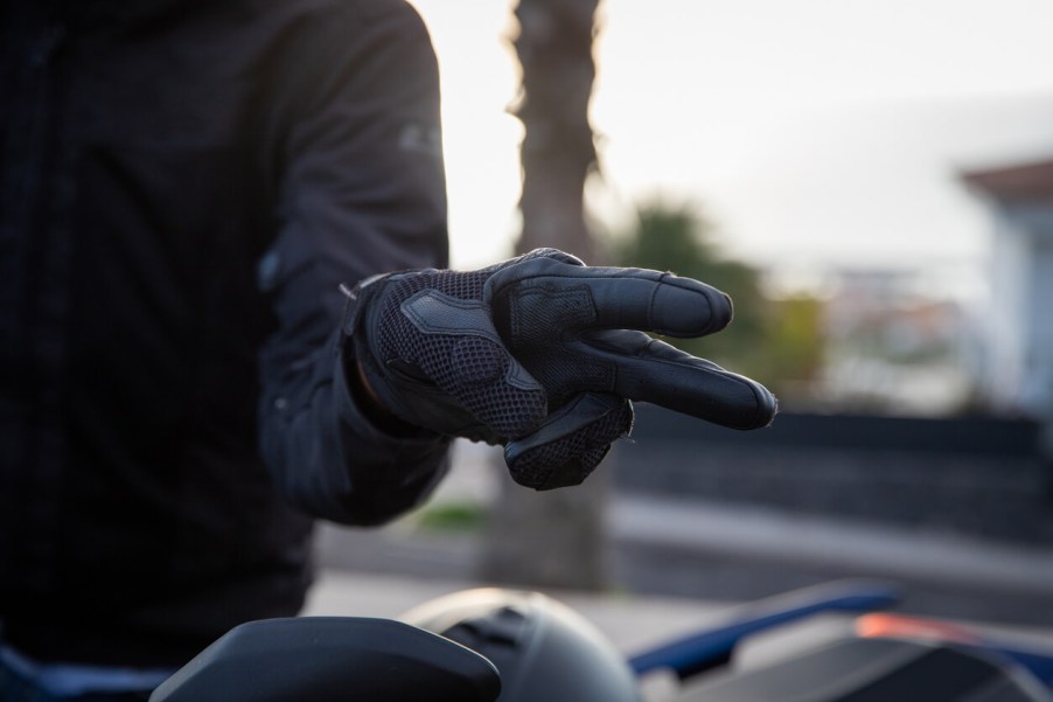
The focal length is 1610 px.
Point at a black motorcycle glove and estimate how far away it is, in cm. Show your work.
Pixel: (544, 358)
Opposite edges: (351, 343), (772, 396)
Size in the image = sqrt((772 - 351)**2 + (396 - 343)**2) = 424 px
Actual size ~ 19.0 cm
Distance = focal length * actual size / size in the image = 1610 * 19.0 / 424 = 72.1 cm
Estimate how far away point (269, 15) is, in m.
1.007
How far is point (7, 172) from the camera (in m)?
0.984
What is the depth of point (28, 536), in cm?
97.2
